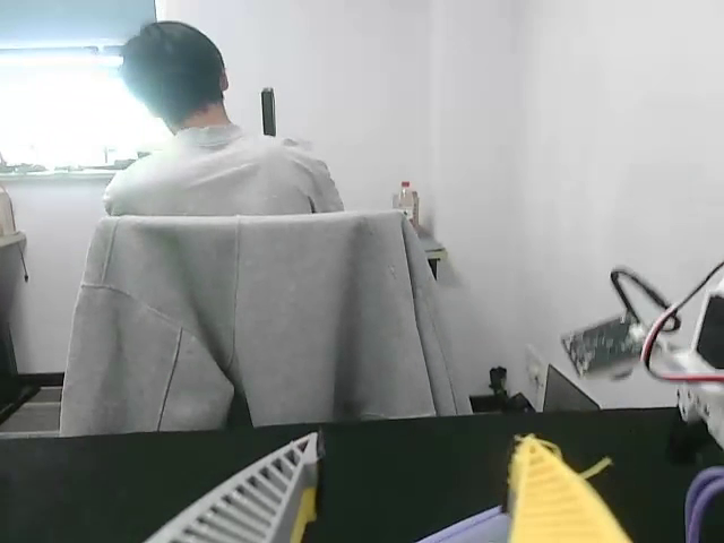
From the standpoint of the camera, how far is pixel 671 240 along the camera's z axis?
1157 millimetres

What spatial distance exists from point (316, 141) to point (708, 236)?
1.339m

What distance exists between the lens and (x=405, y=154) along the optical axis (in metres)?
1.960

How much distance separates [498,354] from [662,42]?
1232 millimetres

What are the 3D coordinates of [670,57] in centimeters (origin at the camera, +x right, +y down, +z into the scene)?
(70.9, -46.3, 113.7)

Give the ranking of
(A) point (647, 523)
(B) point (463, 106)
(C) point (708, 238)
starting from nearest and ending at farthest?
(A) point (647, 523) → (C) point (708, 238) → (B) point (463, 106)

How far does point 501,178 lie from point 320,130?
2.295 feet

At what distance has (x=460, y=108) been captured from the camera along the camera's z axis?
1.863m

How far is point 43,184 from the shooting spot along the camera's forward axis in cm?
210.1

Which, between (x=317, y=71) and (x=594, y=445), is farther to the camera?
(x=317, y=71)

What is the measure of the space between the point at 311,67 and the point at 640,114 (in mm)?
1144

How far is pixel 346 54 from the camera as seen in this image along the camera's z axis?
1904 mm

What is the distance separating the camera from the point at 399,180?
1.984 meters

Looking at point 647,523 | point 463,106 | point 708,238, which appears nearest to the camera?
point 647,523

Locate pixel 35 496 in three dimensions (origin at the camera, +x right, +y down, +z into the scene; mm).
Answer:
(-284, 207, 463)

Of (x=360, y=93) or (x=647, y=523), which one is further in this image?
(x=360, y=93)

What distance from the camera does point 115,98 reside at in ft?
6.775

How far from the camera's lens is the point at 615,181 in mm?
1370

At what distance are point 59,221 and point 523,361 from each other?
196.9 centimetres

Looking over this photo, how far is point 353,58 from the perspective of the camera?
1.904 meters

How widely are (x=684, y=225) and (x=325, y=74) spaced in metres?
1.313

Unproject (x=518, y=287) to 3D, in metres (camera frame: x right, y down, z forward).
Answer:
(0.650, 0.082, 1.981)

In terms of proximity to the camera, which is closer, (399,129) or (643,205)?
(643,205)
